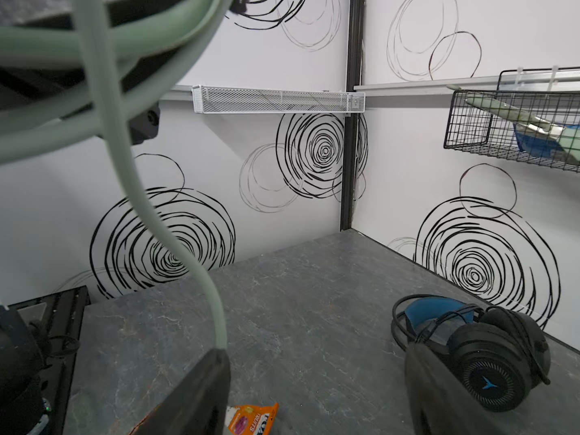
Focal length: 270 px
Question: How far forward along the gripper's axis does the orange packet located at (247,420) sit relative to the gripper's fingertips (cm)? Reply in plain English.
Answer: The along-axis distance from the fingertips to the orange packet located at (247,420) works out to 11.3 cm.

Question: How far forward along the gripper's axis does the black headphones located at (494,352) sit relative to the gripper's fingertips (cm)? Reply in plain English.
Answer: The along-axis distance from the fingertips to the black headphones located at (494,352) works out to 16.5 cm.

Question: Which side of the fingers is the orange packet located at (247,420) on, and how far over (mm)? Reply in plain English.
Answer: The lateral move that lines the hand up with the orange packet located at (247,420) is 76 mm to the left.

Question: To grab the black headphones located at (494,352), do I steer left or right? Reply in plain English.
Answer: Compared with the jaws, the black headphones located at (494,352) is off to the right.

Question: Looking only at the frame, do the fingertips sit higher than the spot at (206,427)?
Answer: Yes.

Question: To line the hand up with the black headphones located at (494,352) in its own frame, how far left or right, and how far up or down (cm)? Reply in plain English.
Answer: The in-plane displacement from the gripper axis to the black headphones located at (494,352) amounts to 22.9 cm to the right and 22.8 cm down.

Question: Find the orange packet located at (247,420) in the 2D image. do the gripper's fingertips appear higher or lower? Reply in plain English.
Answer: The gripper's fingertips are higher in the 2D image.

